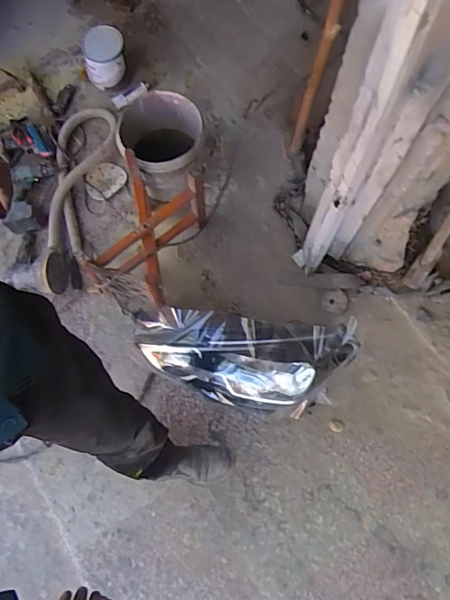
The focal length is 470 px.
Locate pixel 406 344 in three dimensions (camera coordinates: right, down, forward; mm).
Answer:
(571, 140, 1466)

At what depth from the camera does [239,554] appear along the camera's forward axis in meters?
1.305

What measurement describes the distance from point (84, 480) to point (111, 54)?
1.467 metres

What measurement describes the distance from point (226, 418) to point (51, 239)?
84.5 centimetres

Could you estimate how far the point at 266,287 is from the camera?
159.6 centimetres

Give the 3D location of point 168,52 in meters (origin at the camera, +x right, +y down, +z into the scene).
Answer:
(-0.233, -1.019, 1.918)

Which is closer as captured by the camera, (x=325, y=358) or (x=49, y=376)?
(x=49, y=376)

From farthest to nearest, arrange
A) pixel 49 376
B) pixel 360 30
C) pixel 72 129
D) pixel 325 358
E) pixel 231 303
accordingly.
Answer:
pixel 72 129 > pixel 231 303 > pixel 325 358 > pixel 360 30 > pixel 49 376

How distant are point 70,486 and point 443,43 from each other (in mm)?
1393

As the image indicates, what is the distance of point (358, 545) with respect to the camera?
1.301m

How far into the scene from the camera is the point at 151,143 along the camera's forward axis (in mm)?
1655

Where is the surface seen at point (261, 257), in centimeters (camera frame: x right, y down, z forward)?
(12.6, -14.5, 159.9)

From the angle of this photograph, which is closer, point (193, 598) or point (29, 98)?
point (193, 598)

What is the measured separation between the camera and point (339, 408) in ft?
4.582

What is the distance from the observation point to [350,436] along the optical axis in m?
1.391

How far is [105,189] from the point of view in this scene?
65.98 inches

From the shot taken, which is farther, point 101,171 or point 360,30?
point 101,171

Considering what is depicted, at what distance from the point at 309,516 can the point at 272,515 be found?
0.105 metres

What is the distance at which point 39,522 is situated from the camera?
4.426 ft

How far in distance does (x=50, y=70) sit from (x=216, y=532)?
6.002 ft

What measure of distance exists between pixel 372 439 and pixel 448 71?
100.6cm

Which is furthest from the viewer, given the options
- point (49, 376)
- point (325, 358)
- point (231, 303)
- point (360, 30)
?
point (231, 303)

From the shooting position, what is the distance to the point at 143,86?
174.3cm
